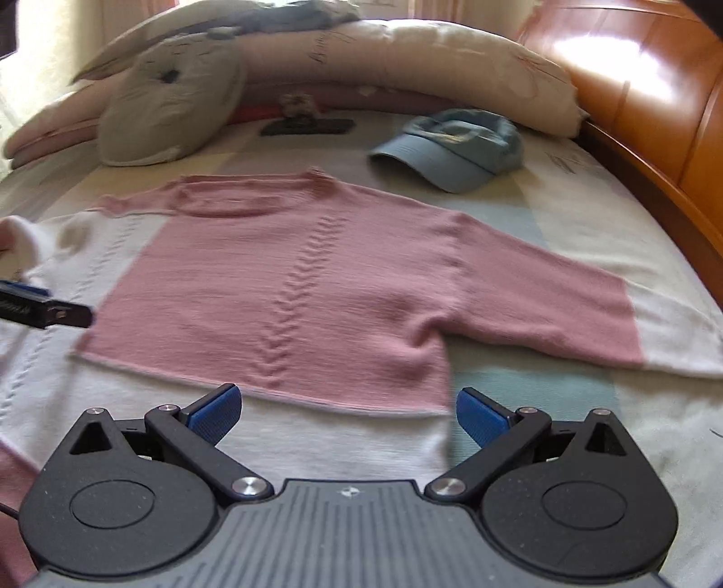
* **lens-to-pixel (623, 308) distance (inches):** 9.1
* **blue cap pixel:** (457, 147)
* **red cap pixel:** red cap not visible
* **lens-to-sweater seen at (294, 290) distance (inches):** 9.7
